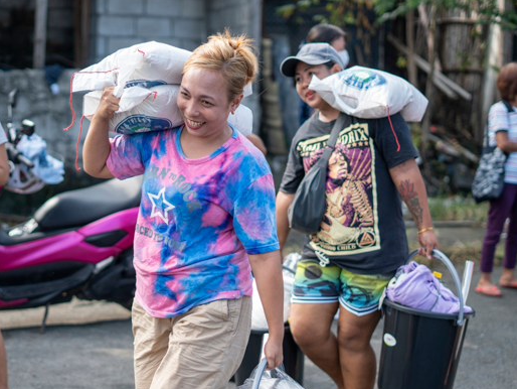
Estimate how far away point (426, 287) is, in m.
3.141
